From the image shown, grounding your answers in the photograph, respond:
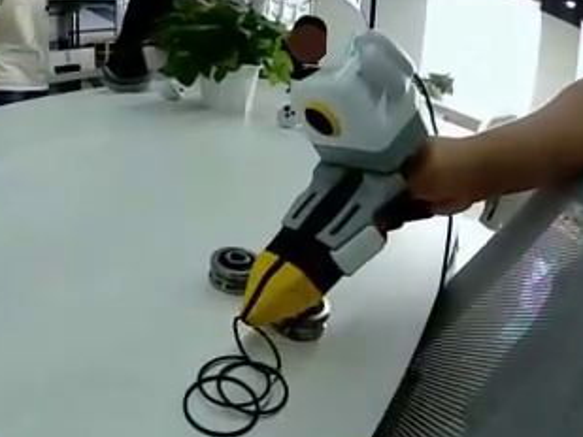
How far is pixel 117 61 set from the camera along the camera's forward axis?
3.830 ft

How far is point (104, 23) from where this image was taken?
254.3 cm

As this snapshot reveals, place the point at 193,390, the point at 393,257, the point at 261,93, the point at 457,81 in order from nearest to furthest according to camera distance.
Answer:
the point at 193,390 < the point at 393,257 < the point at 261,93 < the point at 457,81

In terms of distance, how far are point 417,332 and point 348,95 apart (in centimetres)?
19.2

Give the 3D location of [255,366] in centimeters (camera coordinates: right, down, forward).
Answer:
(-2.0, 9.3, 23.9)

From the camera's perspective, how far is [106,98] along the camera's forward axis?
102.7cm

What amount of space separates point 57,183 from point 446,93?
180.28 inches

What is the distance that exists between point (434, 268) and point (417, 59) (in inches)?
213.19

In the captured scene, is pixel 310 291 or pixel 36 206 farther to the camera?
pixel 36 206

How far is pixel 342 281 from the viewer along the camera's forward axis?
35.3 cm

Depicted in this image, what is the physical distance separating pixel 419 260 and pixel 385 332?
0.149 metres

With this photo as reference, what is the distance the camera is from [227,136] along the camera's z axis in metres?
0.747

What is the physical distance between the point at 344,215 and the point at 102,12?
10.065 feet

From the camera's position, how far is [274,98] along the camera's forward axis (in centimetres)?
131.3

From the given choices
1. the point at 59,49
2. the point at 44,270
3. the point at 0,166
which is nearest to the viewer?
the point at 44,270

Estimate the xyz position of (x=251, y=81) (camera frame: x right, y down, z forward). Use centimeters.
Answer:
(-8.1, -33.9, 94.8)

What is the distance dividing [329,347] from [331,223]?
0.286 feet

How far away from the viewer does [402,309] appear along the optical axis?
33.4cm

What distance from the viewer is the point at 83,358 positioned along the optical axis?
20.9 cm

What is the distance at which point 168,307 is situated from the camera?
0.273 meters

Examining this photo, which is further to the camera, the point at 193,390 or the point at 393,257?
the point at 393,257

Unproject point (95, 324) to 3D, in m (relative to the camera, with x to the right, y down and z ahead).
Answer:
(-0.131, 0.071, 0.239)

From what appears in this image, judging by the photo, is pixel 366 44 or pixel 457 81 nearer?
pixel 366 44
